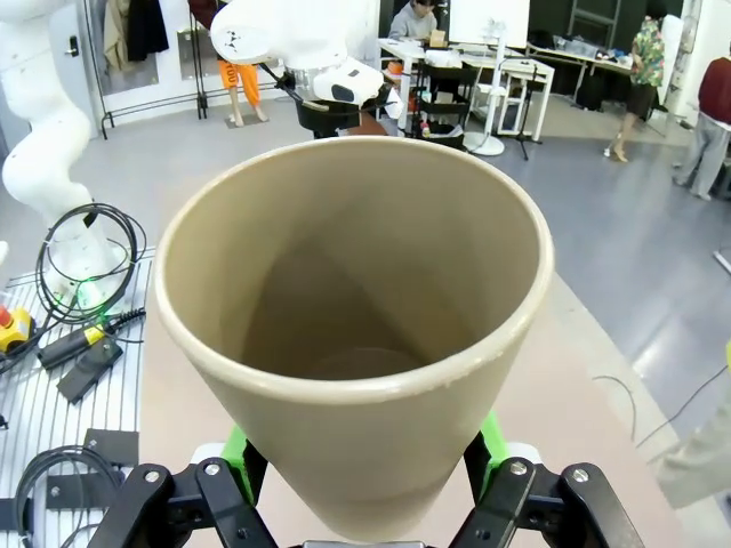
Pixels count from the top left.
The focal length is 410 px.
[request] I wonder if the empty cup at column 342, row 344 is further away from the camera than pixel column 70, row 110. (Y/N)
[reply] N.
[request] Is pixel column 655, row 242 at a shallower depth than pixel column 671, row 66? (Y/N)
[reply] Y.
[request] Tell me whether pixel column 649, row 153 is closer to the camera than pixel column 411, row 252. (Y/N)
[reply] N.
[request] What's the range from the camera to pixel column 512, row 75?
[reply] 2.90 meters.
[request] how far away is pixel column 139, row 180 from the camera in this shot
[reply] 2.63 meters.
